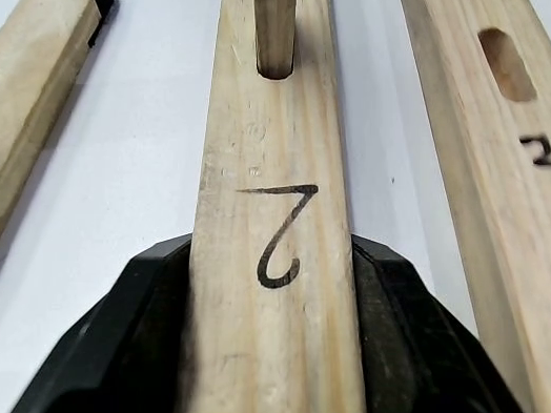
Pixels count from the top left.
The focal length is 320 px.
distance from camera to pixel (12, 250)?
A. 0.095 meters B. 0.142 meters C. 0.063 meters
A. 0.095 meters
What depth does the camera see pixel (219, 74) at?
A. 0.107 meters B. 0.175 meters
A. 0.107 meters
how far between pixel (12, 250) and pixel (453, 302)
A. 0.130 meters B. 0.217 meters
A. 0.130 meters
